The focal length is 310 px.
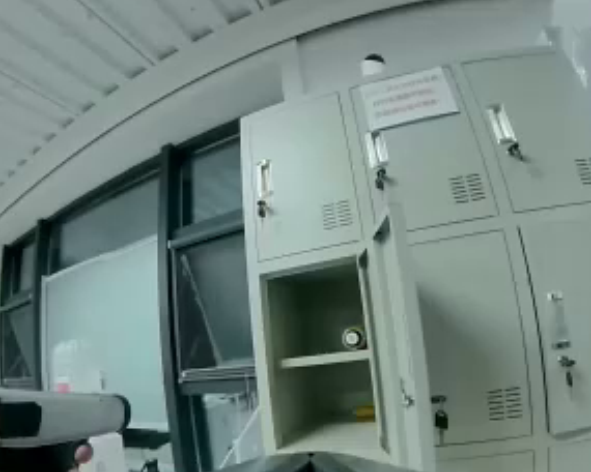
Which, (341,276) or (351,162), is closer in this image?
(351,162)

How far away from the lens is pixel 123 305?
6.595 feet

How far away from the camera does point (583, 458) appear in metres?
0.360

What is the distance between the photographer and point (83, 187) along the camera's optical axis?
2411 mm

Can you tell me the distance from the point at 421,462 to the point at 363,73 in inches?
35.64

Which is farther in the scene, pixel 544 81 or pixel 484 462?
pixel 544 81

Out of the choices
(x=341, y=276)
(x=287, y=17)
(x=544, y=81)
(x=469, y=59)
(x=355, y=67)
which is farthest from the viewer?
(x=287, y=17)

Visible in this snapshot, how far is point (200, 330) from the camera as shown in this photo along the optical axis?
69.62 inches

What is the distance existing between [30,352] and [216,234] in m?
2.380

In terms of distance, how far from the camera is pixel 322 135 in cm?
79.7

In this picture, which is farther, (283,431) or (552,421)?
(283,431)

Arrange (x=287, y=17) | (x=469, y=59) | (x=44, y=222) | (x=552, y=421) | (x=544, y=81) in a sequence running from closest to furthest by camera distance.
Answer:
1. (x=552, y=421)
2. (x=544, y=81)
3. (x=469, y=59)
4. (x=287, y=17)
5. (x=44, y=222)

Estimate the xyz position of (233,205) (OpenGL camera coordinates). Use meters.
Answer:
(-0.384, 0.190, -1.960)

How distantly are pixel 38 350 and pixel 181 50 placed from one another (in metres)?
2.707

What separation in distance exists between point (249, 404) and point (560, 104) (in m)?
1.856

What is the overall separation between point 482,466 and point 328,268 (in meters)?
0.562

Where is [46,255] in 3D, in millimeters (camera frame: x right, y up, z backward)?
(-2424, -90, -2660)

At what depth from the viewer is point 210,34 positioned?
1728 mm

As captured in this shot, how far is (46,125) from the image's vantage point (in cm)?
204.6

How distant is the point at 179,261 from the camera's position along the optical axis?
6.028 feet

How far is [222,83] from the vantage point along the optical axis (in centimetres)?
172.6

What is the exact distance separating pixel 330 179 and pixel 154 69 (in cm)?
174.1

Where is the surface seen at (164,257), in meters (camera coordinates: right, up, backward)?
(-0.780, -0.112, -1.816)
